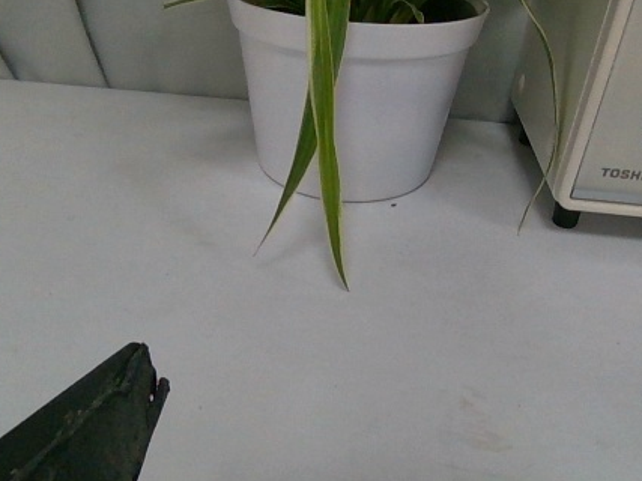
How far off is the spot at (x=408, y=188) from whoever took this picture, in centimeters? 44.7 centimeters
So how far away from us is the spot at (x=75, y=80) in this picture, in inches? 23.8 inches
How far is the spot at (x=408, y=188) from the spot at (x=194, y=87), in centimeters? 26.3 centimeters
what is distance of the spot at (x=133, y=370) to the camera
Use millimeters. 89 millimeters
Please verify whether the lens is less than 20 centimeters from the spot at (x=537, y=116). no
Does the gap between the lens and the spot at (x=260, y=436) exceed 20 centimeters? yes
